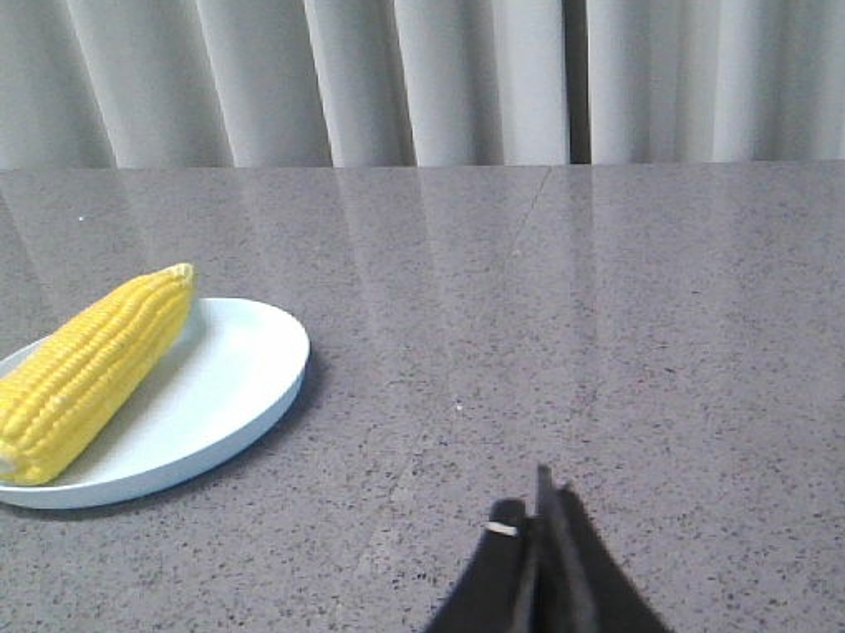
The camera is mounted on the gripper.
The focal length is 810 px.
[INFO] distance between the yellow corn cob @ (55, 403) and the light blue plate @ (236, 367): 105 mm.
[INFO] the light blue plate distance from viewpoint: 480 mm.
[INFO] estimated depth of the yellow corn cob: 392 mm.
